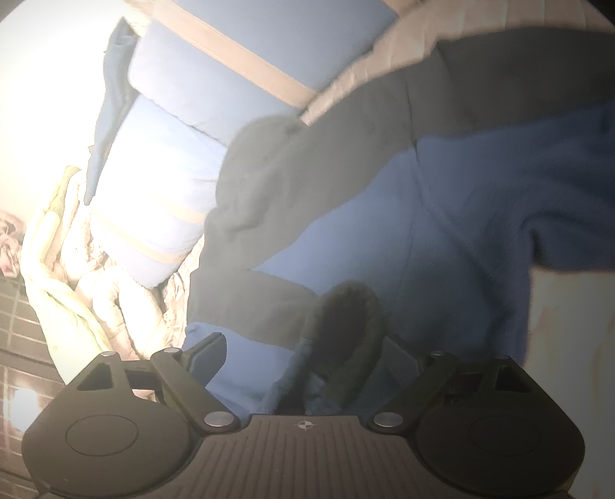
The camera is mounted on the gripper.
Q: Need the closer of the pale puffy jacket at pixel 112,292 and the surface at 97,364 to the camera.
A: the surface at 97,364
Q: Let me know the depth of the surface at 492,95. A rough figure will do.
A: 0.14 metres
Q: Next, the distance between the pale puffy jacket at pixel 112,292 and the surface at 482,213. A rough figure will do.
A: 0.90 metres
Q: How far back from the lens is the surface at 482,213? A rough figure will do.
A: 0.15 metres
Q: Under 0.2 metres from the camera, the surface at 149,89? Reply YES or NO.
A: NO
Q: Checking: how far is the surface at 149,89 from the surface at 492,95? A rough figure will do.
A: 0.49 metres
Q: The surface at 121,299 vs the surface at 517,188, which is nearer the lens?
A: the surface at 517,188
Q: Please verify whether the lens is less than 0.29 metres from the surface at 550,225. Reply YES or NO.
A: YES
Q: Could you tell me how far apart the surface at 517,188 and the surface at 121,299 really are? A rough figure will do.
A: 0.93 metres
